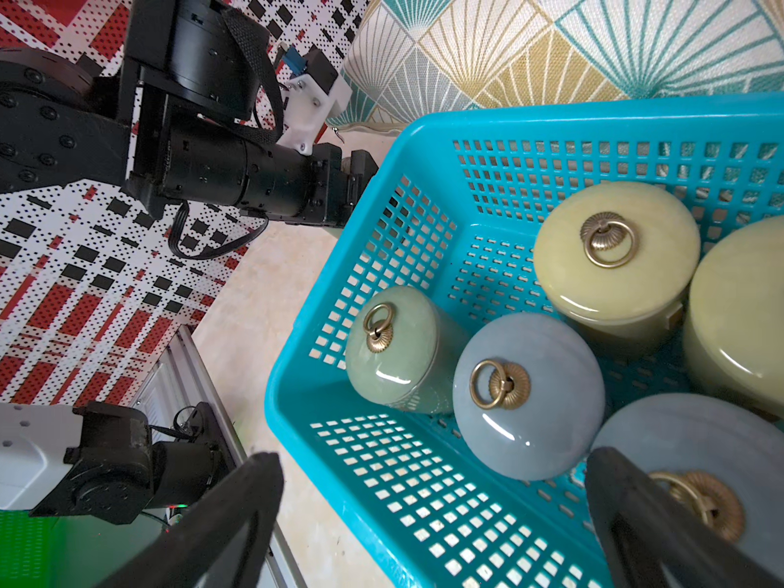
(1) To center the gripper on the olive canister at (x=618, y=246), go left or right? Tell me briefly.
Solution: From what I can see, right.
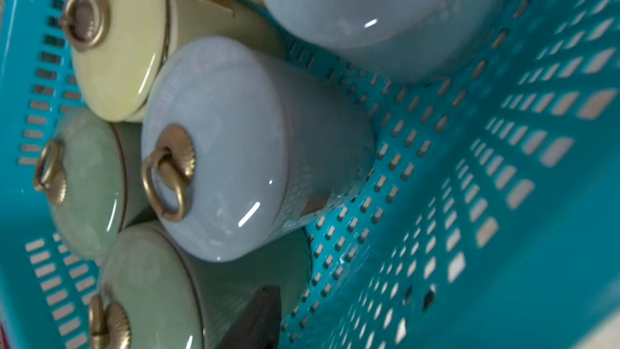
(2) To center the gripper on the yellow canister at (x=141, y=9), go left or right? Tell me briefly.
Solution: From what I can see, left.
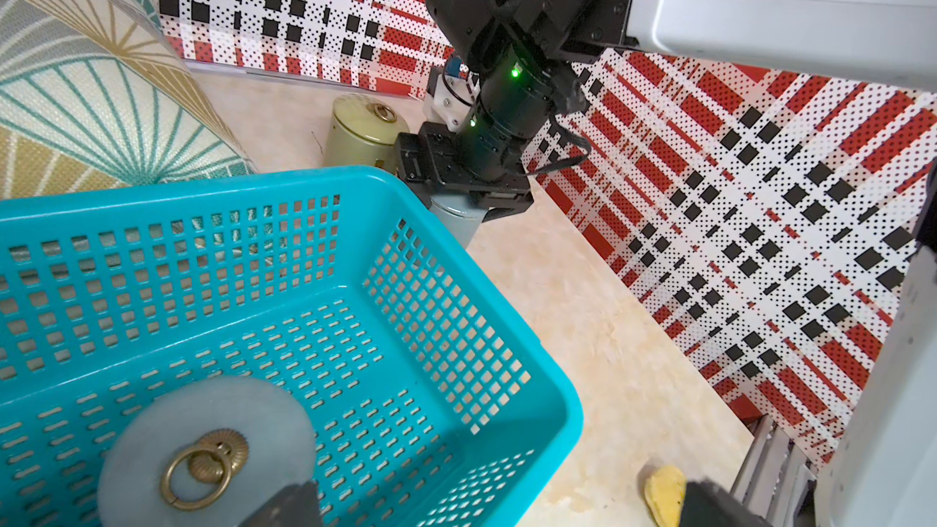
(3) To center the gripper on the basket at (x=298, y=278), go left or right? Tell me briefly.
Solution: From what I can see, left.
